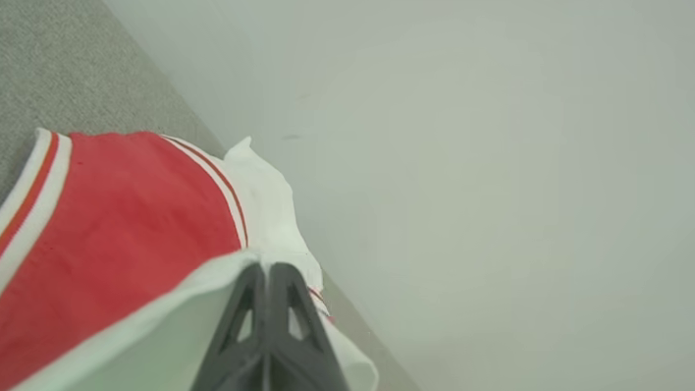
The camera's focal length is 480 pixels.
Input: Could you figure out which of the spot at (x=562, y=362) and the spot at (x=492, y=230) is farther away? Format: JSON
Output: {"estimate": "spot at (x=562, y=362)"}
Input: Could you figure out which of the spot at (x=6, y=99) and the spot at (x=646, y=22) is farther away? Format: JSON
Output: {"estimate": "spot at (x=646, y=22)"}
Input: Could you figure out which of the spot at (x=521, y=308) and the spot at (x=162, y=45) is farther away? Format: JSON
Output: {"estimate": "spot at (x=521, y=308)"}
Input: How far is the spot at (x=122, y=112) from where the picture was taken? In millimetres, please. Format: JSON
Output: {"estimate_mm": 250}
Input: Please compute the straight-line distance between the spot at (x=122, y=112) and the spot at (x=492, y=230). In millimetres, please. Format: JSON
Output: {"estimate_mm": 464}
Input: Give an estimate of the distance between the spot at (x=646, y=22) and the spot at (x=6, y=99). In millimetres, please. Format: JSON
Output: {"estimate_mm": 517}
